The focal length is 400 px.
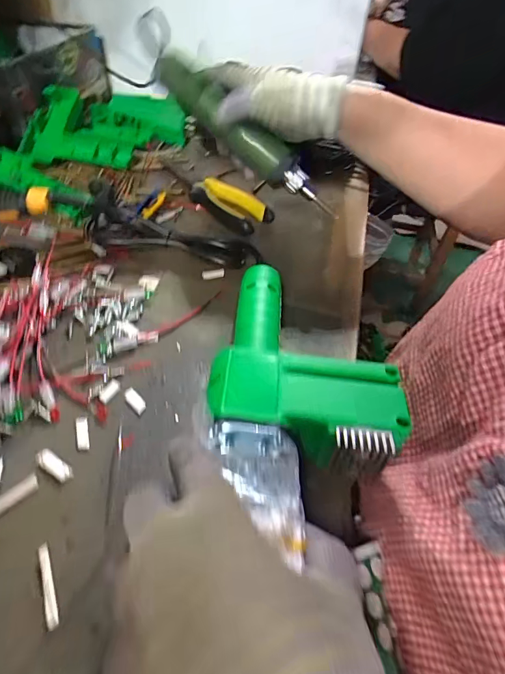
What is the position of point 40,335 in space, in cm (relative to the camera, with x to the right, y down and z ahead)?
(-17.4, -0.3, 31.5)

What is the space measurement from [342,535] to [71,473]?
165mm

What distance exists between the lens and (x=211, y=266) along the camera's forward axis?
0.382 m

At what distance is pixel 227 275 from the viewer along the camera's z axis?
1.253 ft

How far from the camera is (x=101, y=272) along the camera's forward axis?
371mm

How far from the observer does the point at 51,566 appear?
0.729ft

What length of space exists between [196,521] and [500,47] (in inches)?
42.22

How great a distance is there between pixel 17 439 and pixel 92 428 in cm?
4.8

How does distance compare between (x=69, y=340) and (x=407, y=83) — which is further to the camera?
(x=407, y=83)

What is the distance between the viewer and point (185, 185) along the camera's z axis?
1.573ft

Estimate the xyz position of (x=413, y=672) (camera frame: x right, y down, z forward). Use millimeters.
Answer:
(78, 164, 236)

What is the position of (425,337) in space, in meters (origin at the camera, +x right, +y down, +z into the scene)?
(0.109, -0.003, 0.273)

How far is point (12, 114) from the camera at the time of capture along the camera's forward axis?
464mm

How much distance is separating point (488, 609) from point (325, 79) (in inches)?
14.81

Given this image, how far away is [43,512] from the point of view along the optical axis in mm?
238

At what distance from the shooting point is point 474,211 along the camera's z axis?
0.370m

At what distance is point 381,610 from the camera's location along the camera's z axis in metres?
0.236

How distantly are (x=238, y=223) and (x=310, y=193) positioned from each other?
0.080 meters

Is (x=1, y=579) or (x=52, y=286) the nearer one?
(x=1, y=579)

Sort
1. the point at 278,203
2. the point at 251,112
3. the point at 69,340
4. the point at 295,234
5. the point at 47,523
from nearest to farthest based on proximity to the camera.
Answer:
the point at 47,523
the point at 69,340
the point at 251,112
the point at 295,234
the point at 278,203

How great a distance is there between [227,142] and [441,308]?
0.893 ft

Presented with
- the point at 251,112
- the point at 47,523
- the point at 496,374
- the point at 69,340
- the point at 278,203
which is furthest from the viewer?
the point at 278,203
